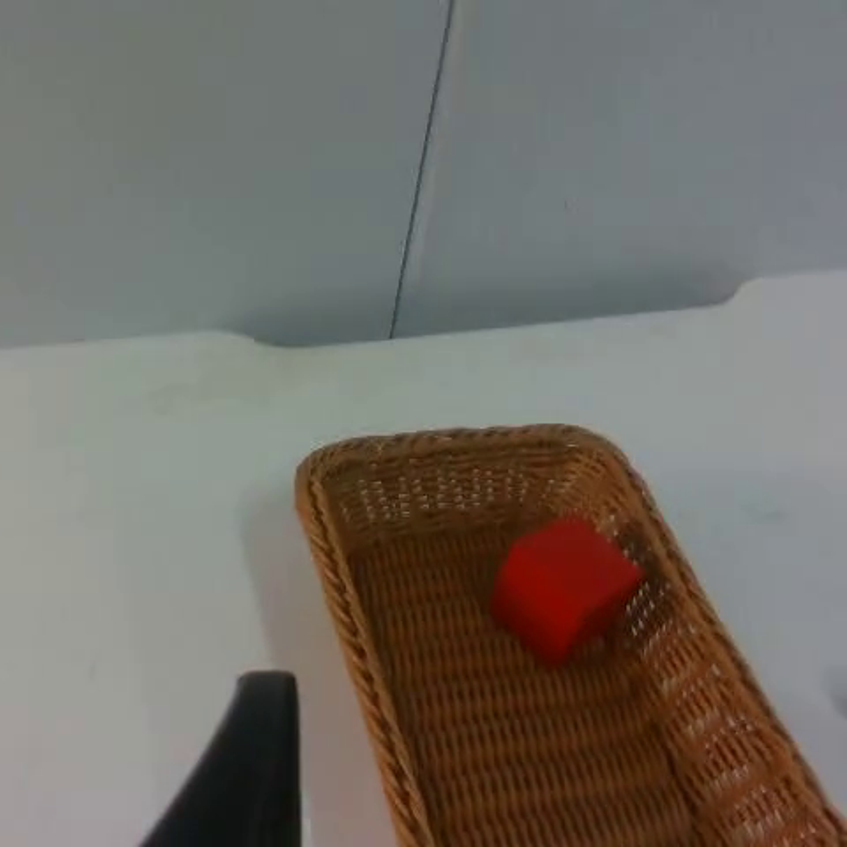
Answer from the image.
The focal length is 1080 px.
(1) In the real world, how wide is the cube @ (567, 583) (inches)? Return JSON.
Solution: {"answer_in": 2.7}
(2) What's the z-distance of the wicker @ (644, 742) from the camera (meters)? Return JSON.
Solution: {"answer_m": 0.544}
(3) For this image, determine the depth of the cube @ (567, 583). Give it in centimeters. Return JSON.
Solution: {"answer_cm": 54.1}
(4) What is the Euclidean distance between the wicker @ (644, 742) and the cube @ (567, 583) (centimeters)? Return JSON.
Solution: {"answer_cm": 8.8}
